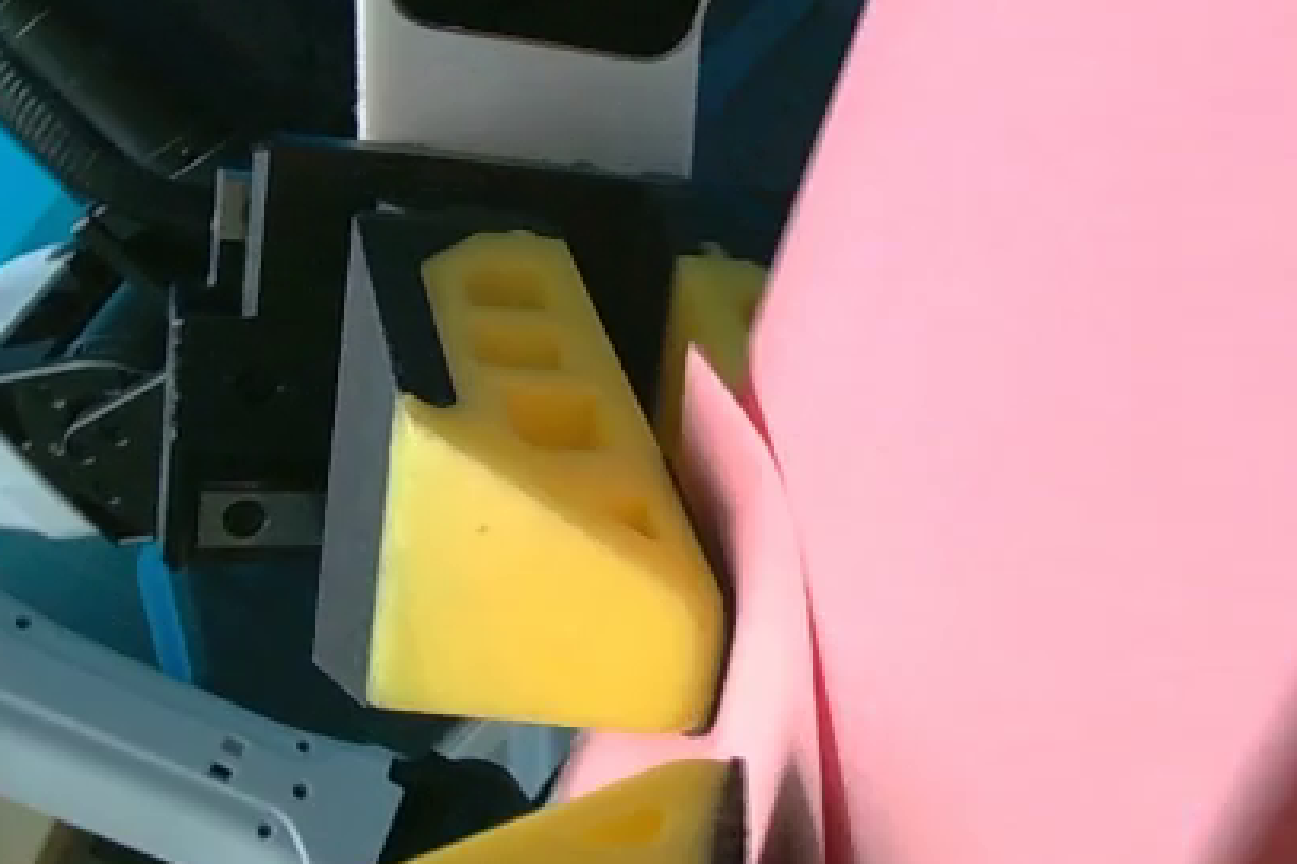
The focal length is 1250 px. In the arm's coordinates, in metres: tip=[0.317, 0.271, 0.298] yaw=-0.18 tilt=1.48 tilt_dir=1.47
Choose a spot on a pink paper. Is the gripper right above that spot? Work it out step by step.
Pink paper: pixel (763, 728)
Where the gripper would land: (797, 820)
Gap right in the image ≈ -0.004 m
Gap up in the image ≈ 0.009 m
Image right, in the arm's axes = (cos(yaw), sin(yaw)) = (cos(-0.18), sin(-0.18)) = (0.984, -0.179)
Image up, in the arm's axes = (-sin(yaw), cos(yaw)) = (0.179, 0.984)
Move = gap right × image right + gap up × image up = -0.004 × (0.984, -0.179) + 0.009 × (0.179, 0.984) = (-0.002, 0.010) m
New position = tip + move = (0.317, 0.271) + (-0.002, 0.010) = (0.315, 0.281) m
Length of the move = √((-0.002)² + 0.010²) = 0.010 m
Lined up (within 0.02 m)? 0.010 < 0.02, so yes
